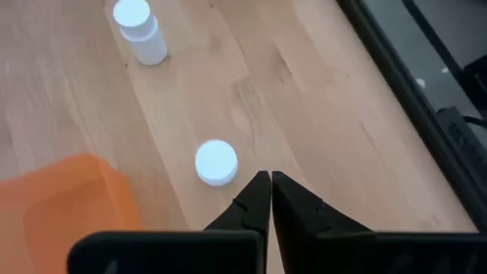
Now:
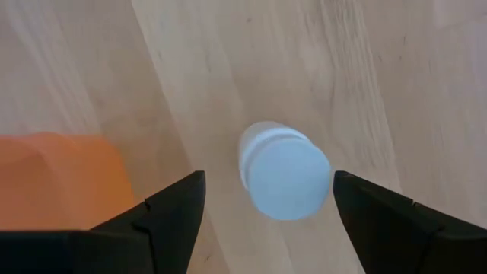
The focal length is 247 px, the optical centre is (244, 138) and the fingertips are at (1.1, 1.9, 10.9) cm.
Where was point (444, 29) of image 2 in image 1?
[307, 94]
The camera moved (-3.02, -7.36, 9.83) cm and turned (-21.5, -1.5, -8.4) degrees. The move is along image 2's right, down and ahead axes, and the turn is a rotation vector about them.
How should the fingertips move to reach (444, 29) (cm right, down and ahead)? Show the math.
In image 1: (307, 94)
Lens distortion: small
Without the rotation = (307, 94) rotated by (21.5, 1.5, 8.4) degrees = (338, -2)
Disparity in x = 338 - 444 = -106 px
Pixels from centre = 338 - 244 = 94 px
Depth = (focal length · move right - pixels from centre · move ahead) / disparity = (247 · (-3.02) - 94 · 9.83) / (-106) = (-745.94 - 924.02) / (-106) = -1669.96 / (-106) = 15.8 cm
Right of the camera ≈ 13.0 cm
Down from the camera ≈ -7.1 cm
From the fingertips = (right, down, depth) - fingertips = (13.0, -7.1, 15.8) - (1.1, 1.9, 10.9) = (11.9, -9.0, 4.9) cm
Is that point where the fingertips would close? no
